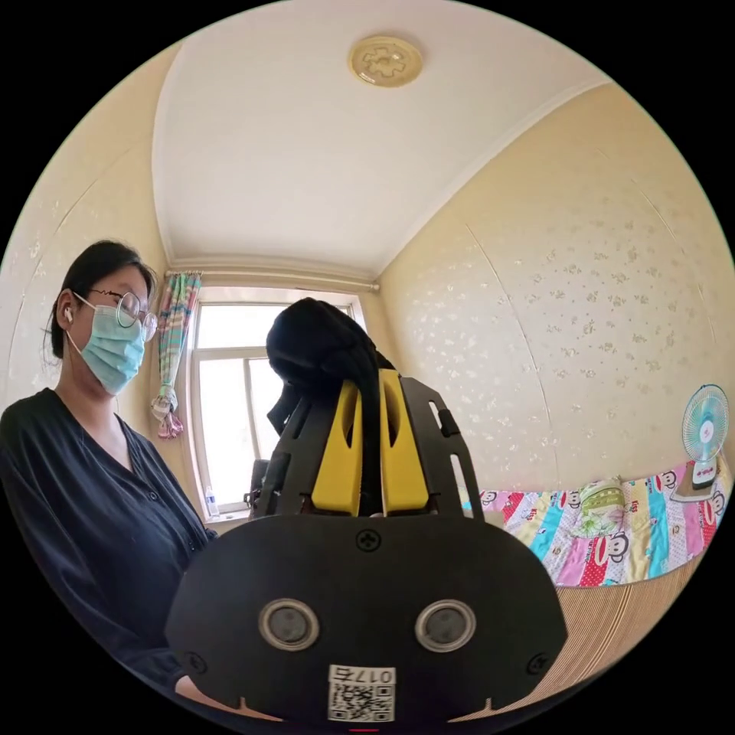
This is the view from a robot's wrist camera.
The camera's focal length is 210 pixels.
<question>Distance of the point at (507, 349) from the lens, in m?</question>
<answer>1.382</answer>
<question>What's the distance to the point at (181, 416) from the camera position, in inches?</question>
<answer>53.5</answer>
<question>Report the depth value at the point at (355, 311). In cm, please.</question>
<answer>262.0</answer>
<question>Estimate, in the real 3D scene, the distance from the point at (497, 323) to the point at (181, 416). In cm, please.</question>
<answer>266.1</answer>
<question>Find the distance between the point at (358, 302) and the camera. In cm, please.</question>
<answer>256.5</answer>
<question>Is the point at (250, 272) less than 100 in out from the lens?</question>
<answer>yes</answer>
